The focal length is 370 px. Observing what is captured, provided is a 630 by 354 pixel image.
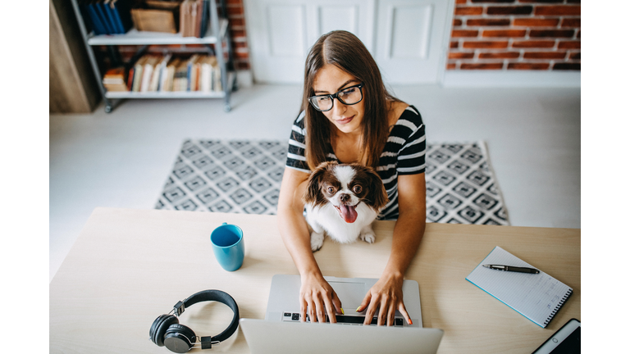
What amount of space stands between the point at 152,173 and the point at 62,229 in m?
0.61

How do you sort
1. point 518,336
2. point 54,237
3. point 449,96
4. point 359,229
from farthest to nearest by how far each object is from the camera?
1. point 449,96
2. point 54,237
3. point 359,229
4. point 518,336

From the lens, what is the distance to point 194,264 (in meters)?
1.01

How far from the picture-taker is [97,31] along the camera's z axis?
2.75 meters

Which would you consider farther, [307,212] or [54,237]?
[54,237]

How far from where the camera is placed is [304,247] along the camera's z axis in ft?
3.30

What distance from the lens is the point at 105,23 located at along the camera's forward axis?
2.70m

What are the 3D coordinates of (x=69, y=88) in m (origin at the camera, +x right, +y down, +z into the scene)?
(-1.98, -0.71, 2.98)

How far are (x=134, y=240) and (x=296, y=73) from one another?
2.54 meters

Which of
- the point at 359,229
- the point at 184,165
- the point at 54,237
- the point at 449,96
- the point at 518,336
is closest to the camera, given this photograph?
the point at 518,336

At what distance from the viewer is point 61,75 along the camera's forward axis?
2.91 meters

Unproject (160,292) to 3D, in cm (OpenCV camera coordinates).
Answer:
(-40, 30, 95)

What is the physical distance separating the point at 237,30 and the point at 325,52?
8.16 ft

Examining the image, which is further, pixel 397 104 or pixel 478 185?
pixel 478 185

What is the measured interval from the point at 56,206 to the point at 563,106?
12.2 feet

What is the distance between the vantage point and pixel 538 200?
2.21 m

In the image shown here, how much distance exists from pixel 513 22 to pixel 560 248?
2536mm

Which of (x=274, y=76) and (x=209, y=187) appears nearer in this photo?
(x=209, y=187)

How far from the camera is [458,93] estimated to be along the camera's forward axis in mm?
3162

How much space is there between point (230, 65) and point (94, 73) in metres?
1.13

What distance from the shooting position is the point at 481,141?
2.65 meters

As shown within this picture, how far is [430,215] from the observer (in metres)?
2.14

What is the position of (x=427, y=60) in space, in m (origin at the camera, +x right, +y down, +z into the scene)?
(0.97, -1.01, 3.19)
